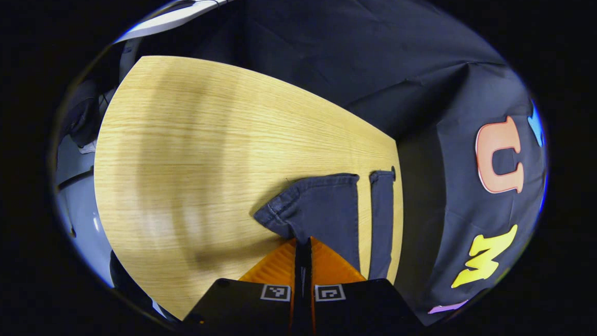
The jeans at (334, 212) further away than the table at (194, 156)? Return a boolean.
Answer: true
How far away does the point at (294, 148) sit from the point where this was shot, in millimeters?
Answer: 181 mm
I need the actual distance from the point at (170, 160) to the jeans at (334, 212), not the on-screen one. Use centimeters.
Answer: 19.0 cm
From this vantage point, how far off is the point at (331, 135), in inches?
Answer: 9.2 in
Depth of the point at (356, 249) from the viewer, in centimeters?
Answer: 22.3 cm
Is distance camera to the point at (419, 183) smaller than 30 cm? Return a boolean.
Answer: false
